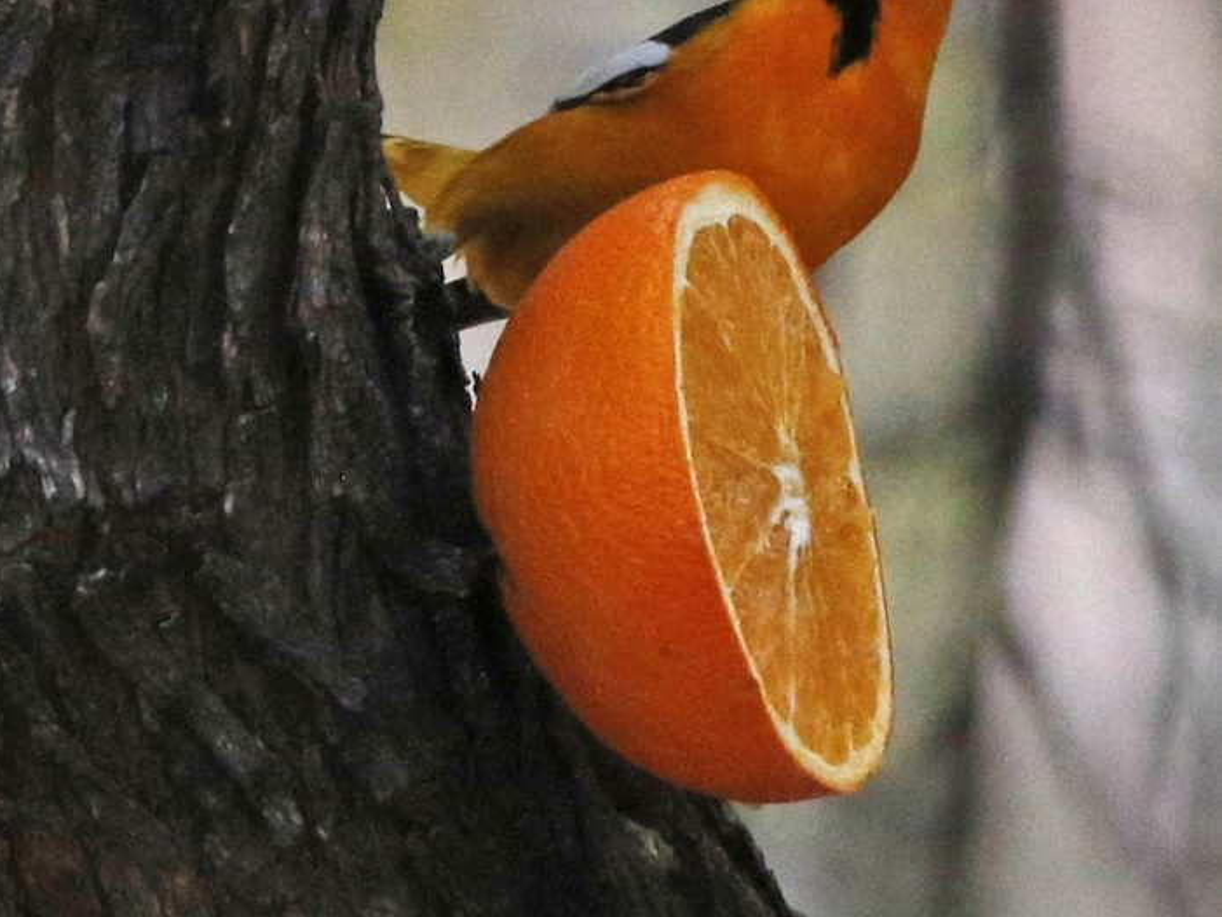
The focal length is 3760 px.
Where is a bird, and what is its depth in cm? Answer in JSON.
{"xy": [736, 86], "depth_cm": 52.5}
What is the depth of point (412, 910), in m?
0.43
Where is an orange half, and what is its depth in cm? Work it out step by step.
Position in the image: (687, 499)
Endpoints: (624, 204), (757, 801)
Size in pixels = √((757 − 624)² + (801 − 204)²) = 612 px
Real size ≈ 6.8 cm
Depth = focal length × real size ÷ size in pixels = 3760 × 6.8 ÷ 612 = 41.8 cm
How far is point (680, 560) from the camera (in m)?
0.41
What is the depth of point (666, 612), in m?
0.41
